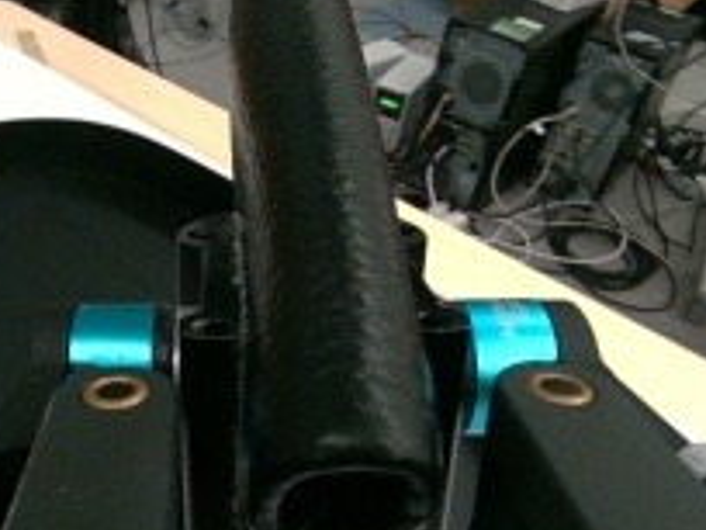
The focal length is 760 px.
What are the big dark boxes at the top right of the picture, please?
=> Computer towers
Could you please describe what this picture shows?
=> A black gripper with bright blue parts is around a long, black, leather-look object above a table, with computer equipment and tangled cables on the floor behind.
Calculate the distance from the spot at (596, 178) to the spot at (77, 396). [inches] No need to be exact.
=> about 65in
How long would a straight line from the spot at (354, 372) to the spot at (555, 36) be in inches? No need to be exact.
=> about 59in
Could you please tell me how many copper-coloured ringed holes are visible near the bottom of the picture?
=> Two
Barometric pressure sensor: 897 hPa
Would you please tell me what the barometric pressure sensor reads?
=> 897 hPa
